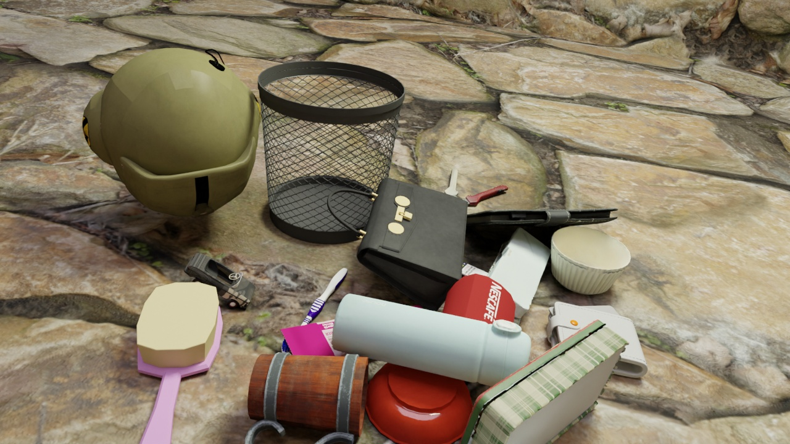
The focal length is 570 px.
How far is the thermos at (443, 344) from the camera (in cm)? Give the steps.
Edges: (333, 324), (529, 358)
Actual span across the view ~ 21.5 cm
Apparent span = sqrt((529 - 333)**2 + (358 - 324)**2) = 199 px
Depth = focal length * actual span / apparent span = 570 * 21.5 / 199 = 61.6 cm
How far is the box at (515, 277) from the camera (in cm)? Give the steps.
Edges: (521, 228), (517, 319)
Actual span across the view ~ 13.3 cm
Apparent span = sqrt((521 - 517)**2 + (319 - 228)**2) = 91 px
Depth = focal length * actual span / apparent span = 570 * 13.3 / 91 = 83.3 cm
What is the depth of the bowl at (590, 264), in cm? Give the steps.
Edges: (550, 259), (631, 259)
Actual span across the view ~ 12.1 cm
Apparent span = 631 - 550 = 81 px
Depth = focal length * actual span / apparent span = 570 * 12.1 / 81 = 85.1 cm
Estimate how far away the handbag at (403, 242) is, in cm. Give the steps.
Edges: (450, 195), (416, 303)
Actual span across the view ~ 16.1 cm
Apparent span = sqrt((450 - 416)**2 + (303 - 195)**2) = 113 px
Depth = focal length * actual span / apparent span = 570 * 16.1 / 113 = 81.2 cm
